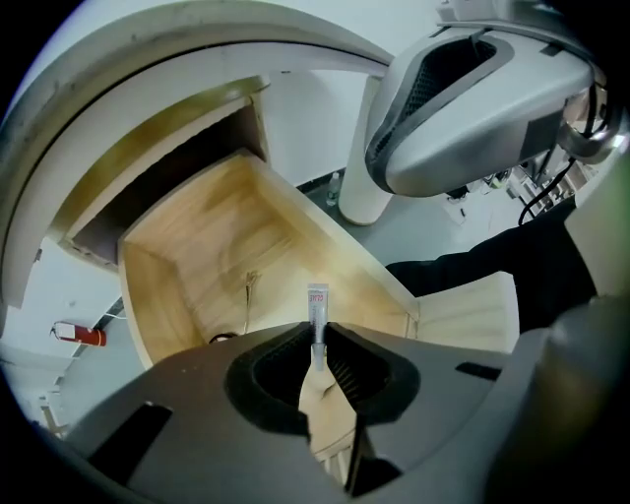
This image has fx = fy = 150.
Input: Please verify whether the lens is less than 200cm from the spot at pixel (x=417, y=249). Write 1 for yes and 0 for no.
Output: 1
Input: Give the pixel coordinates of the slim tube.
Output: (x=318, y=303)
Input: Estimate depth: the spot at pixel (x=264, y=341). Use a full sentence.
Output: The camera sees the spot at pixel (x=264, y=341) at a depth of 6.9cm.
